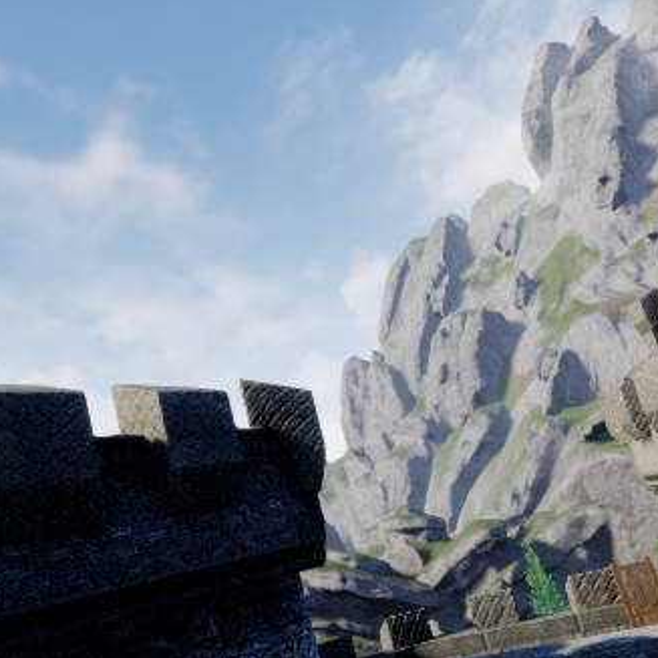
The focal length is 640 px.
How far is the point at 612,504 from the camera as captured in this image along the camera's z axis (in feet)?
255

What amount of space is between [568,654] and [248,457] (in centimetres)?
973

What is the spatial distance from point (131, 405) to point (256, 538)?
9.68 ft

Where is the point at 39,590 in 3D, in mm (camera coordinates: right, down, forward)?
(-3604, 3255, 7281)

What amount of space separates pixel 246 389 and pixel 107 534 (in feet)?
13.3

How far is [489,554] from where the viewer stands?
238ft

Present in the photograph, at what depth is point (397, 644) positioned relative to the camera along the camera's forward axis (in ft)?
61.8

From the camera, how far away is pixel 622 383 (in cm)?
2450

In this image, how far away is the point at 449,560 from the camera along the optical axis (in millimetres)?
72188

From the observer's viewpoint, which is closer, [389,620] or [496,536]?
[389,620]

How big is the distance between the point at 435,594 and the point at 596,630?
57548mm

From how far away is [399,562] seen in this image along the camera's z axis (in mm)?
76667

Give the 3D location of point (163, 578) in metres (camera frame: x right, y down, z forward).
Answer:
(-2.35, 3.57, 8.50)

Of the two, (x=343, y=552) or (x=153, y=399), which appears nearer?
(x=153, y=399)

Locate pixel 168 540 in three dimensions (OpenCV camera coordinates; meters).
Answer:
(-2.38, 3.13, 8.89)

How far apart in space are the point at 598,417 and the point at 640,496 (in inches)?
427

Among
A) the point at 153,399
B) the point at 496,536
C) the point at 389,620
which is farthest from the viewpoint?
the point at 496,536

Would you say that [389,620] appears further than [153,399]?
Yes

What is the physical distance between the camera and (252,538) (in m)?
10.0

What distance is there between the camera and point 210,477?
9.37 m

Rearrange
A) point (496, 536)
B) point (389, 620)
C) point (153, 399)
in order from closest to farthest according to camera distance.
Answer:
point (153, 399), point (389, 620), point (496, 536)

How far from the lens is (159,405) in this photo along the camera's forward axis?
920cm

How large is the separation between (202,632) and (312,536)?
2.68m
